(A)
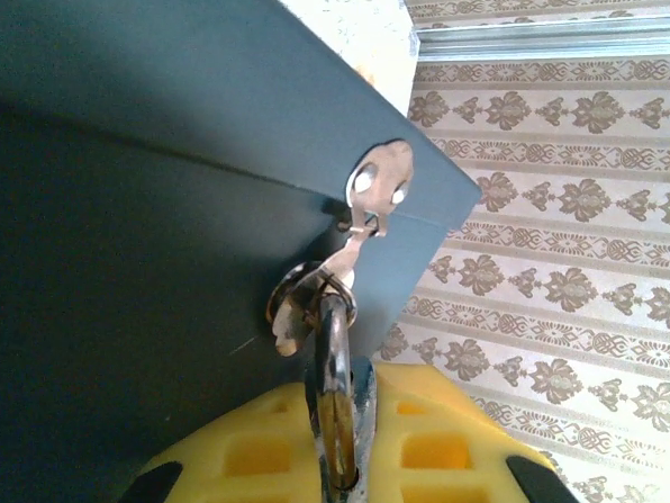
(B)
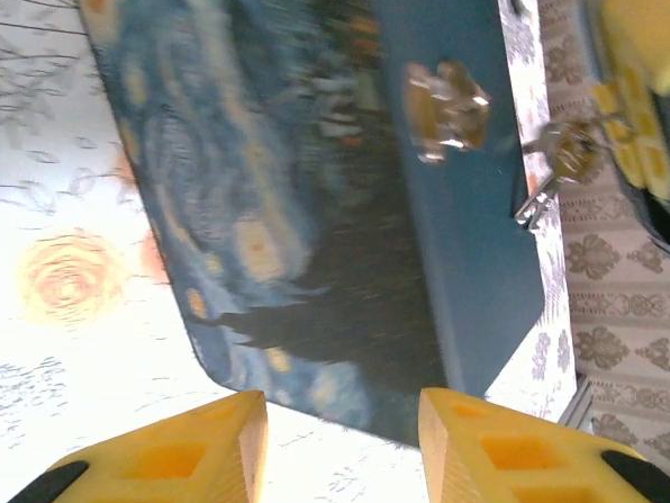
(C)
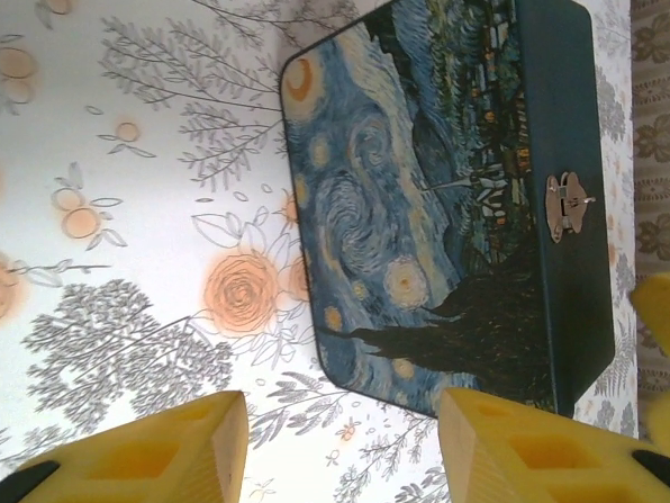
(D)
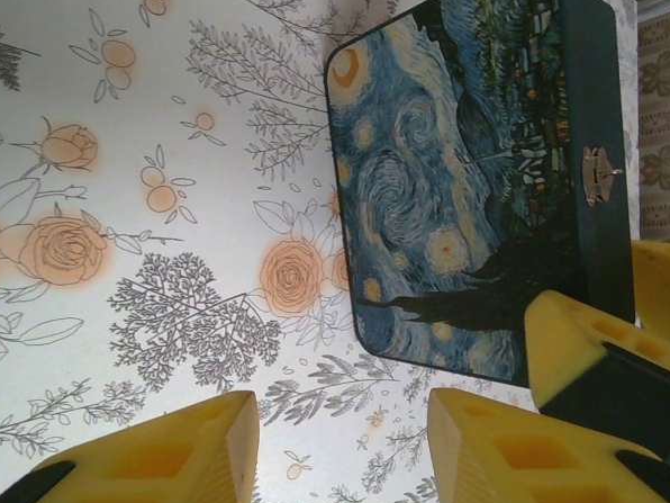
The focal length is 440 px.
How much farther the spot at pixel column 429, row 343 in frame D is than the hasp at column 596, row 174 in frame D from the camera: 0.05 meters.
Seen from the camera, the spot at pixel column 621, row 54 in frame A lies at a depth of 0.67 meters.
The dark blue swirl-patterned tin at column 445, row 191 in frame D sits 0.20 meters from the camera.
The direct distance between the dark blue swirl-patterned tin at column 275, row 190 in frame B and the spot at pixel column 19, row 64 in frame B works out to 0.11 meters.
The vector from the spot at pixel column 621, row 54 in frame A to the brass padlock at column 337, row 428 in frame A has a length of 0.83 meters.
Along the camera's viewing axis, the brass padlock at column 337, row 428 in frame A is 0.06 meters out.
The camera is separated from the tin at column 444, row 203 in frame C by 0.16 meters.
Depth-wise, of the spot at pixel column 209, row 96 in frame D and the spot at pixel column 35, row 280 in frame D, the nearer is the spot at pixel column 35, row 280 in frame D.
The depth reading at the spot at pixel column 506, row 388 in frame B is 0.45 meters.
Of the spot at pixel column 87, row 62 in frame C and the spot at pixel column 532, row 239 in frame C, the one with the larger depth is the spot at pixel column 87, row 62 in frame C.
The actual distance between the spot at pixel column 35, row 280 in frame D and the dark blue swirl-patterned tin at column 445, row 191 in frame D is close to 0.17 meters.
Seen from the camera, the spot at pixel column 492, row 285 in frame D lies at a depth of 0.19 meters.
